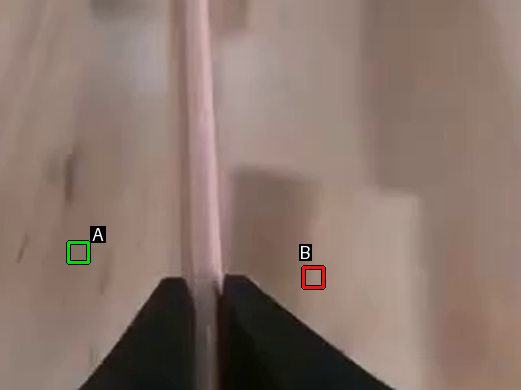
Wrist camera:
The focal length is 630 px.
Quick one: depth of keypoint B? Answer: approximately 126mm
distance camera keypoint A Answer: approximately 118mm
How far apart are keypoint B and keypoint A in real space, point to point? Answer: approximately 46mm
